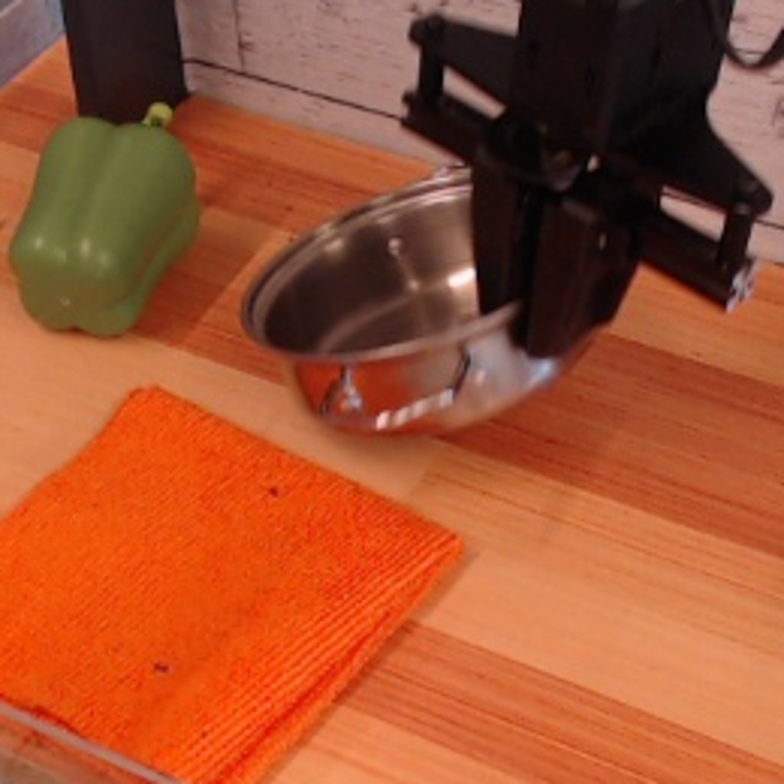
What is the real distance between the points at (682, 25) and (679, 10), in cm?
0.5
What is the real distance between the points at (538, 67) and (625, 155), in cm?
2.8
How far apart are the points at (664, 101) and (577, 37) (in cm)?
3.3
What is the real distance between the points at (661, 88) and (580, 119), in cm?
2.2
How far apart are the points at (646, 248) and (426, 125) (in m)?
0.069
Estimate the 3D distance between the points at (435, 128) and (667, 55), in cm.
6.7
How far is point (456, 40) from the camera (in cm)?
43.5
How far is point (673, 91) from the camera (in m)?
0.421
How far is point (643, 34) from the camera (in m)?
0.397
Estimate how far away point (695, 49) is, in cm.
41.8
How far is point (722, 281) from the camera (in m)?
0.412
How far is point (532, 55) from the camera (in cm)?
40.9
